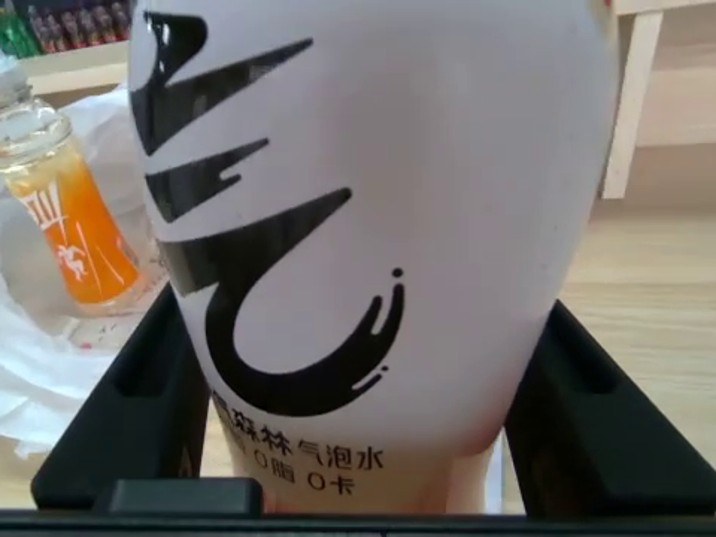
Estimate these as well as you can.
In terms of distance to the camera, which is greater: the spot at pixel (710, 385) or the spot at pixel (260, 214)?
spot at pixel (710, 385)

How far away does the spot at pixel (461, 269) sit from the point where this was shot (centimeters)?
6.4

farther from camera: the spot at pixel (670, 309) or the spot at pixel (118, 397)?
spot at pixel (670, 309)

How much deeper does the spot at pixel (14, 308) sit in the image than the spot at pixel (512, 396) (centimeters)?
27.6

